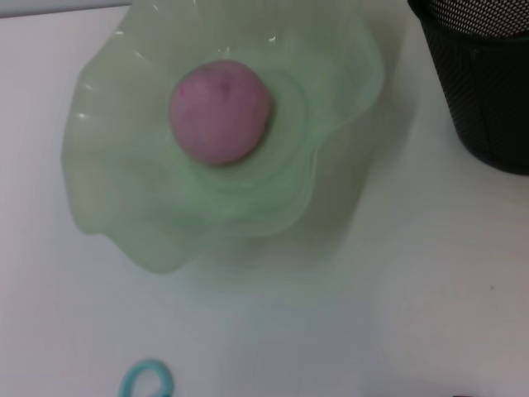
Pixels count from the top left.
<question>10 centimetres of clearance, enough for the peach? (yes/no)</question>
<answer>Yes.</answer>
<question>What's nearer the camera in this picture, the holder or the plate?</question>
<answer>The holder.</answer>
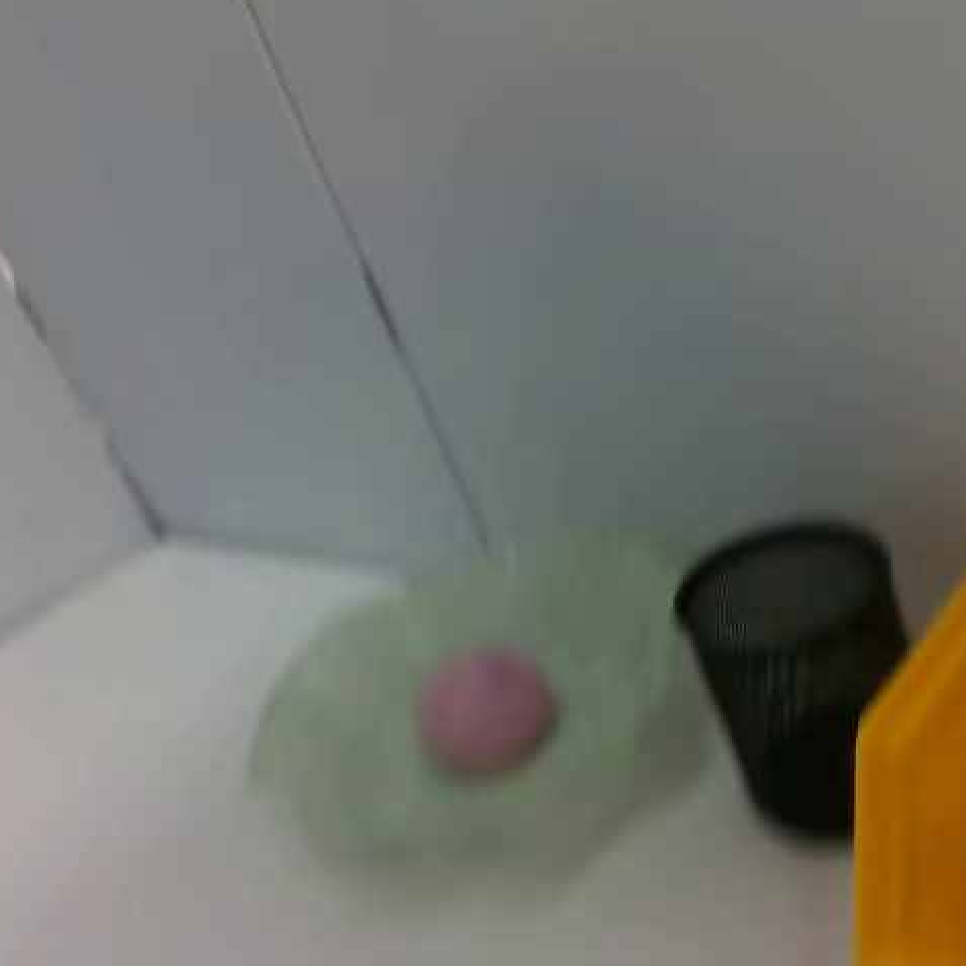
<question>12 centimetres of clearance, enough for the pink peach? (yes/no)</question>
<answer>Yes.</answer>
